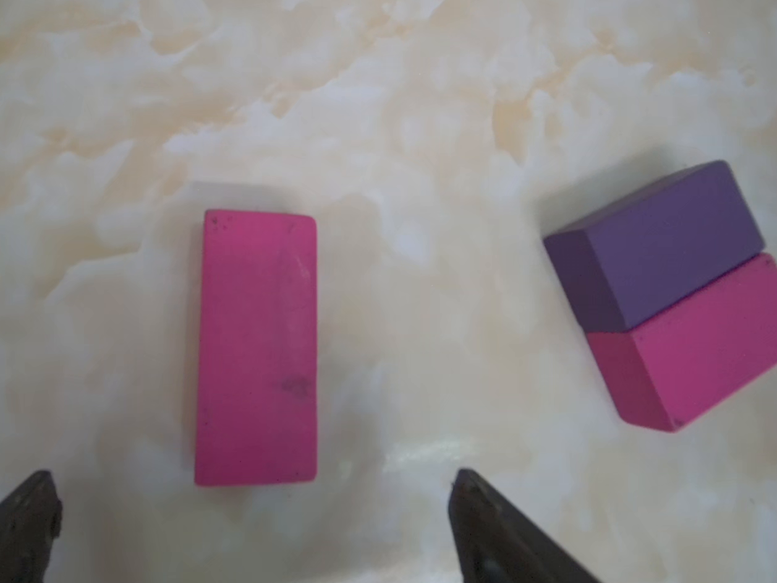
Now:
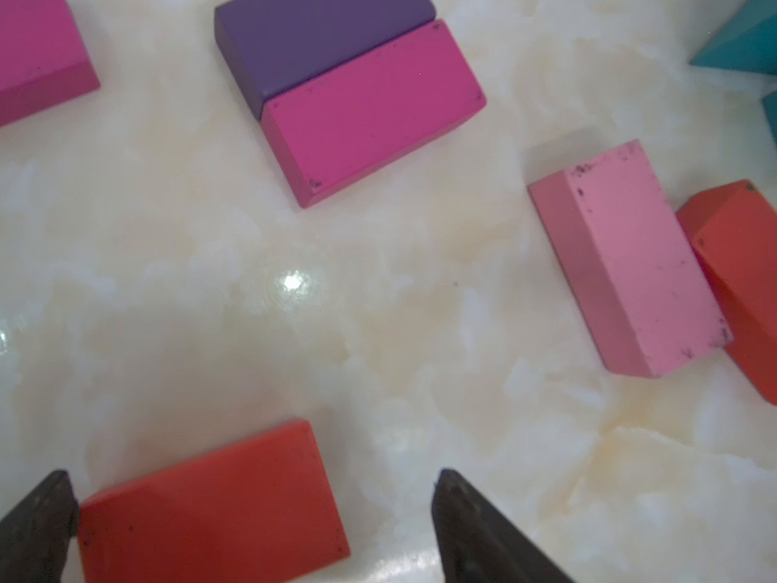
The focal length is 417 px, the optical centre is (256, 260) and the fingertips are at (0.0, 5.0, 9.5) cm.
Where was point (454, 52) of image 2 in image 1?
out of view
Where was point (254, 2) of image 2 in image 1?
[618, 229]
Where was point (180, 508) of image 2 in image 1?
out of view
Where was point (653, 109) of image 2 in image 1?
out of view
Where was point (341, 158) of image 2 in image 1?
[698, 397]
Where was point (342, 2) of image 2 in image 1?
[689, 233]
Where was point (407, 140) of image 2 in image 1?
[750, 378]
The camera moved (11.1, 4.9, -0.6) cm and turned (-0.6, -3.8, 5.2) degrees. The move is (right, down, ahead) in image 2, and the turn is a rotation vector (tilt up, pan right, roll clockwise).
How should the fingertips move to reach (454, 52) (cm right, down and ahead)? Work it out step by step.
Same point in image 1: out of view, so can't triangulate
Depth by eye ≈ 12.2 cm
Right of the camera ≈ 5.8 cm
Down from the camera ≈ -5.7 cm
From the fingertips = (right, down, depth) - fingertips = (5.8, -5.7, 12.2) - (0.0, 5.0, 9.5) = (5.8, -10.7, 2.7) cm
If I closed now, would that point be between the fingertips? no
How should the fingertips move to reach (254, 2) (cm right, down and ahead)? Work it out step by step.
Same point in image 1: (618, 229)
Lens distortion: small
With the camera's turn undone = (618, 229) rotated by (0.6, 3.8, -5.2) degrees = (665, 186)
Parallax in x = 665 - 254 = 411 px
Pixels from centre = 665 - 256 = 409 px
Depth = (focal length · move right - pixels from centre · move ahead) / parallax = (417 · 11.1 - 409 · (-0.6)) / 411 = (4628.7 - (-245.4)) / 411 = 4874.1 / 411 = 11.9 cm
Right of the camera ≈ 0.0 cm
Down from the camera ≈ -6.9 cm
From the fingertips = (right, down, depth) - fingertips = (0.0, -6.9, 11.9) - (0.0, 5.0, 9.5) = (0.0, -11.9, 2.4) cm
If I closed now, would that point be between the fingertips? no
